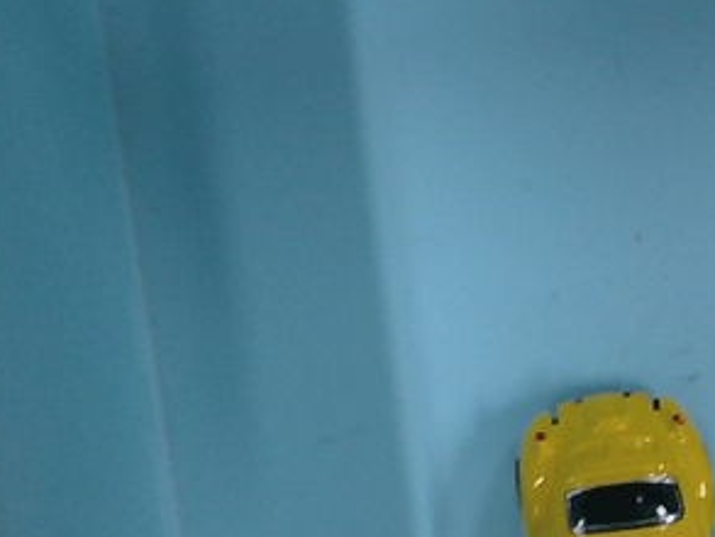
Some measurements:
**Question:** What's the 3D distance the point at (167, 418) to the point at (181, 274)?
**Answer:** 36mm

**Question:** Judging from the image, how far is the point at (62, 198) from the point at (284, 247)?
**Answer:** 54mm

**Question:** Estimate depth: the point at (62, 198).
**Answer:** 253mm

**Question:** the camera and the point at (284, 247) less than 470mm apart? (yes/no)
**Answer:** Yes

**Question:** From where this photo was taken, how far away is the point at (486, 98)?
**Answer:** 274mm

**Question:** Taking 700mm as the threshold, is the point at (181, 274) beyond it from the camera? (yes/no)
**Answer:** No

